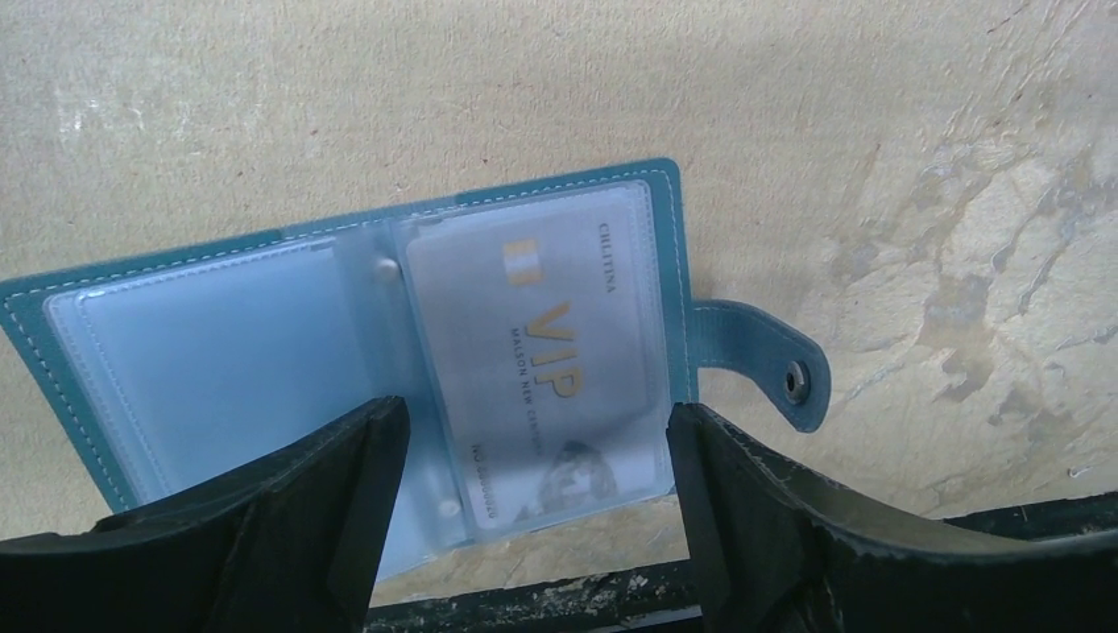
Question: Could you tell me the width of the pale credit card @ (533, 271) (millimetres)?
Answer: Approximately 62 millimetres.

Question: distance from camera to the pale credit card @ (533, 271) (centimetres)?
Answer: Approximately 14 centimetres.

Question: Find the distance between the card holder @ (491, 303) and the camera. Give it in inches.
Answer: Approximately 6 inches.

